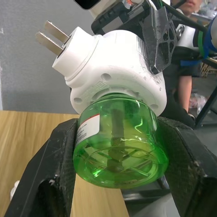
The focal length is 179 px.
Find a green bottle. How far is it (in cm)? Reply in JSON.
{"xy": [116, 144], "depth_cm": 6.9}
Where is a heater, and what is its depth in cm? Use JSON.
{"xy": [111, 67], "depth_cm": 9.0}
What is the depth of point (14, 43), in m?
0.627
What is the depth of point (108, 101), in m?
0.085
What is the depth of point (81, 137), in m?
0.076
